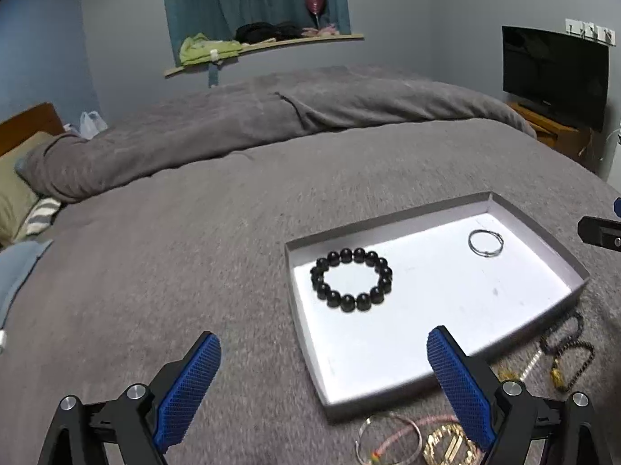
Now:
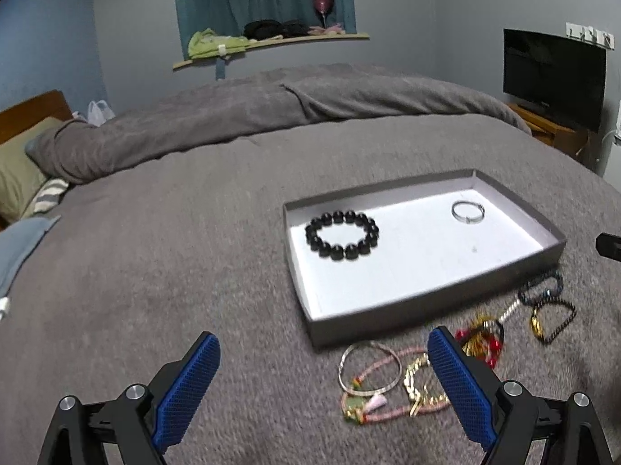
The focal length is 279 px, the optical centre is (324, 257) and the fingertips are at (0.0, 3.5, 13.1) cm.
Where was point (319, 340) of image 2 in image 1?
[334, 416]
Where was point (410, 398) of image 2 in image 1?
out of view
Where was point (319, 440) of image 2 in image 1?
out of view
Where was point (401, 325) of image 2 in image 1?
[420, 391]
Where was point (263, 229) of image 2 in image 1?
[263, 268]
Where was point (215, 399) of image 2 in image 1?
out of view
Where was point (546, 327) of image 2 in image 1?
[565, 374]
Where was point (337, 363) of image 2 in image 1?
[354, 437]
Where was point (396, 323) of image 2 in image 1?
[414, 390]
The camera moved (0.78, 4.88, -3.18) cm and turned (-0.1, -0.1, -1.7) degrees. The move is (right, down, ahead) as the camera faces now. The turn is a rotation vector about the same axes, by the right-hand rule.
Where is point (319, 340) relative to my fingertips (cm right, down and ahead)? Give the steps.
Same point in image 1: (334, 416)
Lens distortion: too large to triangulate
Depth ≈ 20.5 cm
Right of the camera ≈ -0.4 cm
Down from the camera ≈ 6.3 cm
Offset = (right, down, depth) - fingertips = (-0.4, 6.3, 20.5) - (0.0, 3.5, 13.1) = (-0.4, 2.8, 7.4) cm
Between the fingers? no
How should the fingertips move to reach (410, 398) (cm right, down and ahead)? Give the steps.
Same point in image 1: out of view, so can't triangulate
Depth ≈ 16.7 cm
Right of the camera ≈ 5.9 cm
Down from the camera ≈ 9.7 cm
Offset = (right, down, depth) - fingertips = (5.9, 9.7, 16.7) - (0.0, 3.5, 13.1) = (5.9, 6.2, 3.6) cm
Between the fingers? no
